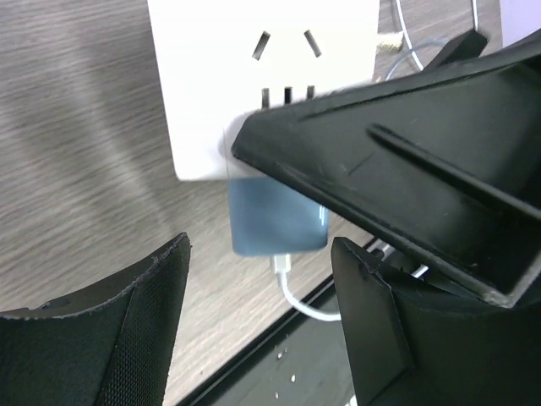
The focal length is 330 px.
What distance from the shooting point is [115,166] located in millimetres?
173

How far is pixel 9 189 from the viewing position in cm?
14.8

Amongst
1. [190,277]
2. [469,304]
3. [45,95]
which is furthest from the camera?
[190,277]

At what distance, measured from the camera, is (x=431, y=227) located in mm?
90

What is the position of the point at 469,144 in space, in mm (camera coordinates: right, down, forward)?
(53, -16, 88)

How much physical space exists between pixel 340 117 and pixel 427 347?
5.7 centimetres

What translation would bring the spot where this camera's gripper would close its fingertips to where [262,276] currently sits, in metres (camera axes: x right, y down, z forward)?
(-0.003, 0.032, 0.086)

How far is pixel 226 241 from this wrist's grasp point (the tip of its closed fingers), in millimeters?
71

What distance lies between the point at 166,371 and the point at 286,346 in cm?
15.7

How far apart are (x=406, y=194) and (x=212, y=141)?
0.06 metres

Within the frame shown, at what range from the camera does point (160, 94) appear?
0.18 m

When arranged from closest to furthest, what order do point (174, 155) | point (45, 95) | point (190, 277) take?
point (174, 155) < point (45, 95) < point (190, 277)

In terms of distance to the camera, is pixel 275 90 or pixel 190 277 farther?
pixel 190 277

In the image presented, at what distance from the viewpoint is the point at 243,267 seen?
0.23 metres

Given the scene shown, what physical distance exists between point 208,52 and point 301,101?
0.089ft

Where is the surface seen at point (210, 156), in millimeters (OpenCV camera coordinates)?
(-18, -14, 97)

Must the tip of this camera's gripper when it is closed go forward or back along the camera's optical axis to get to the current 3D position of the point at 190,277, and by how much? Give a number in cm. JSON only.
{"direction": "forward", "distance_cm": 5.4}

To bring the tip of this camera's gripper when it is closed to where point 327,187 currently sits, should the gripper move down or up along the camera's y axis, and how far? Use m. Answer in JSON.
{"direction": "up", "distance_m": 0.023}

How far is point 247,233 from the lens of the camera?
0.13 m

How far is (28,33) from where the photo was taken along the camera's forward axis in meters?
0.15

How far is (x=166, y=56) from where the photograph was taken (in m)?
0.09

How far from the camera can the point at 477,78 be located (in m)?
0.09

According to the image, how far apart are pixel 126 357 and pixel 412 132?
0.09 metres

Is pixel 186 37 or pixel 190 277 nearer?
pixel 186 37

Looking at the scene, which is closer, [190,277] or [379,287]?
[379,287]

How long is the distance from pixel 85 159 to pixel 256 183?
3.82 inches

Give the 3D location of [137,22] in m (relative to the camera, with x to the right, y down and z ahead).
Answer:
(-0.070, -0.095, 0.171)
